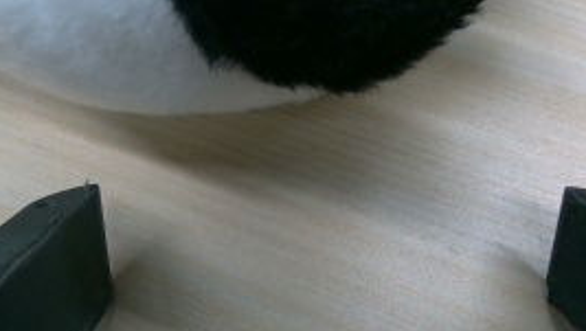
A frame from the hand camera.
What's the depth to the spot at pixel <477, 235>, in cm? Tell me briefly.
From the viewpoint of this photo, the spot at pixel <477, 235> is 12.5 cm away.
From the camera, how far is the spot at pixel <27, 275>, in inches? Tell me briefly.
Seen from the camera, the spot at pixel <27, 275> lies at a depth of 2.7 in.
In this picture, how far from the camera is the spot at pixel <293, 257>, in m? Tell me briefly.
The distance from the camera to the spot at pixel <293, 257> is 0.124 m.
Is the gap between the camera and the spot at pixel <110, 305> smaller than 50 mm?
no
